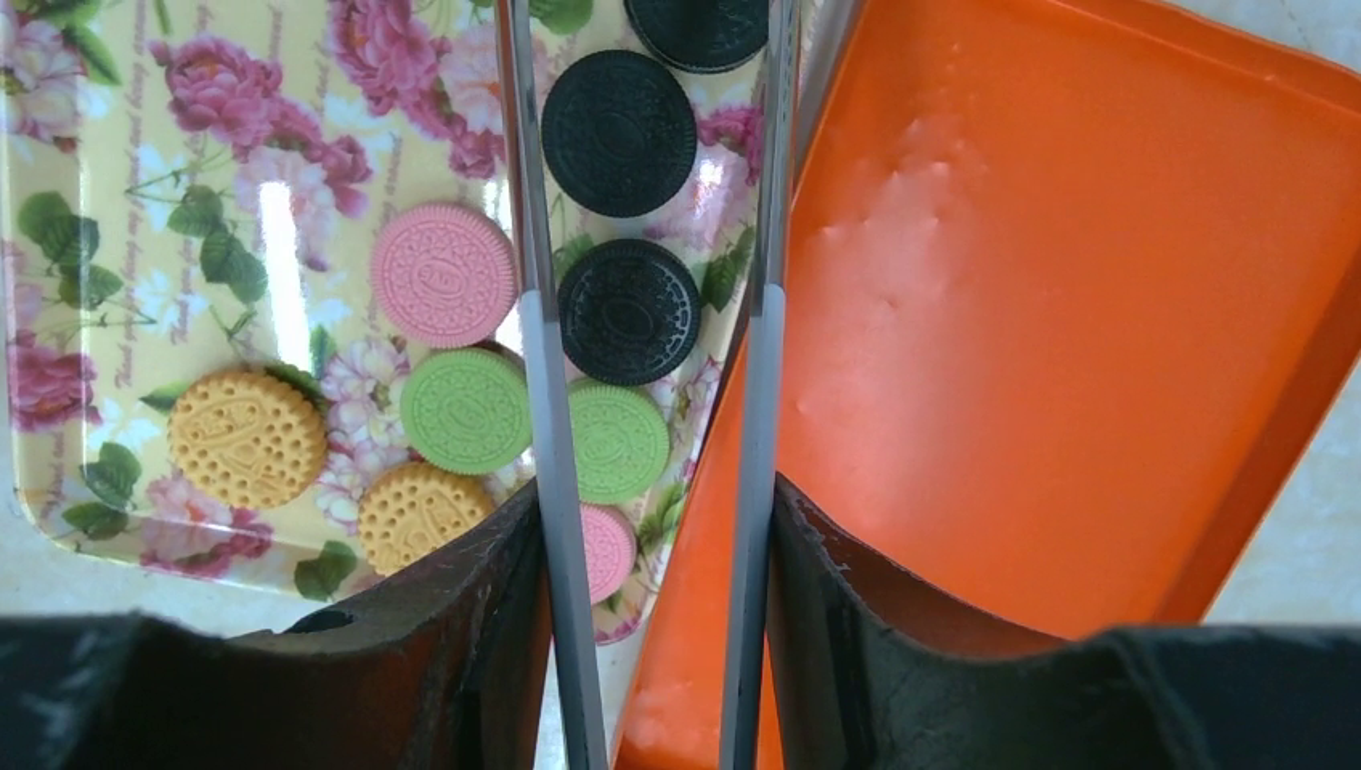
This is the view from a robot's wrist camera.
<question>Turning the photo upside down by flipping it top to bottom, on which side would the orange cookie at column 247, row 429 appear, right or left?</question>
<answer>left</answer>
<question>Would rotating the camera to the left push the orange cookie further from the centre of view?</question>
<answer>no</answer>
